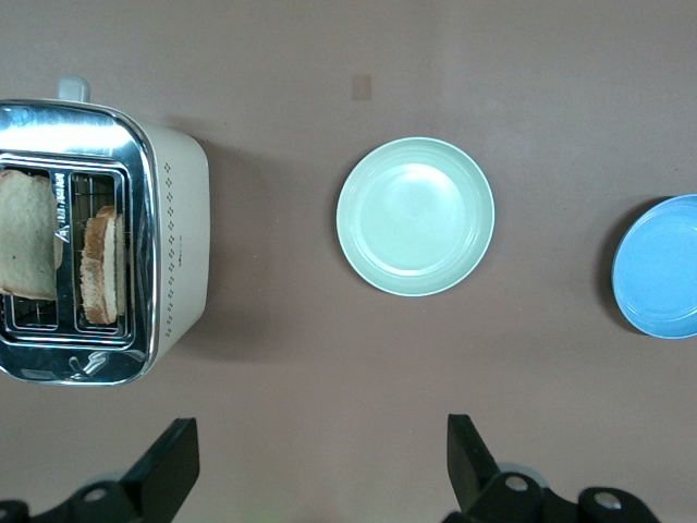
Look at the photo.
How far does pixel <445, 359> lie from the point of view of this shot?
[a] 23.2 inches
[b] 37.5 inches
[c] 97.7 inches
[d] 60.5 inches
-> a
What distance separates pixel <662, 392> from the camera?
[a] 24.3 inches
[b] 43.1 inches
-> a
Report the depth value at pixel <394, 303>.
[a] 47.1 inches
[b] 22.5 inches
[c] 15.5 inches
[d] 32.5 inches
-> b
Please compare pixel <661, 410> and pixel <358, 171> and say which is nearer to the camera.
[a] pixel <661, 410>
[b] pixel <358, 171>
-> b
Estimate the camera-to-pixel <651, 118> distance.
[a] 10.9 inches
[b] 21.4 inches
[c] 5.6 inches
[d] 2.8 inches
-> b
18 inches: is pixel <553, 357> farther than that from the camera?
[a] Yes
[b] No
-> a
